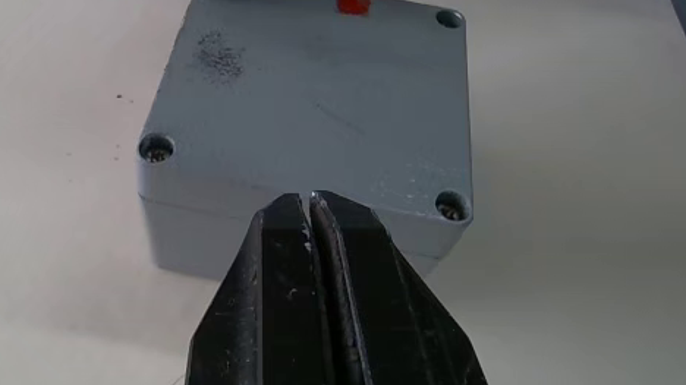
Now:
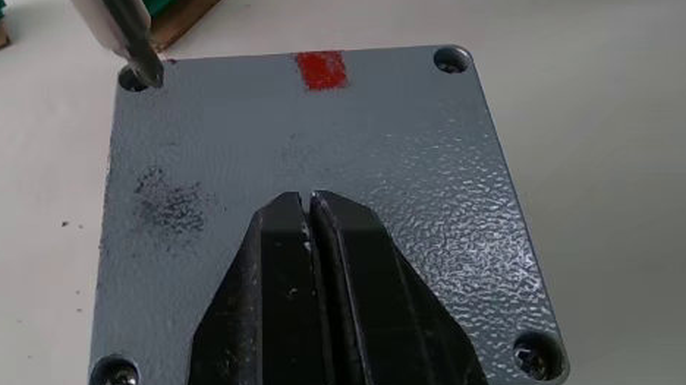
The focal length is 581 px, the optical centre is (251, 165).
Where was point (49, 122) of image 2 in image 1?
[124, 21]
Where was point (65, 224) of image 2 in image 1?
[120, 97]
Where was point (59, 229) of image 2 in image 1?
[116, 98]
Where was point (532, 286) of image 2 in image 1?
[458, 165]
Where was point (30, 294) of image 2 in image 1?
[81, 136]
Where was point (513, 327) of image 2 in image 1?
[437, 184]
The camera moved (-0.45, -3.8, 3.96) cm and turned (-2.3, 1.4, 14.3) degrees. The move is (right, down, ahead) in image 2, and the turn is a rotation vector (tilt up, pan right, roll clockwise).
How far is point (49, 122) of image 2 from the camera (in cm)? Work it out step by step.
In image 1: (124, 21)
Lens distortion: small
Corrected for the turn = (124, 21) rotated by (2.3, -1.4, -14.3) degrees = (73, 34)
Disparity in y = 34 - 122 = -88 px
Pixels from centre = 34 - 165 = -131 px
Depth = (focal length · move down - pixels from centre · move ahead) / disparity = (581 · (-3.8) - (-131) · 3.96) / (-88) = (-2207.8 - (-518.76)) / (-88) = -1689.04 / (-88) = 19.2 cm
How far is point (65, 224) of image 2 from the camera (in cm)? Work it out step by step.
In image 1: (120, 97)
Lens distortion: small
Corrected for the turn = (120, 97) rotated by (2.3, -1.4, -14.3) degrees = (89, 110)
Disparity in y = 110 - 224 = -114 px
Pixels from centre = 110 - 165 = -55 px
Depth = (focal length · move down - pixels from centre · move ahead) / disparity = (581 · (-3.8) - (-55) · 3.96) / (-114) = (-2207.8 - (-217.8)) / (-114) = -1990 / (-114) = 17.5 cm
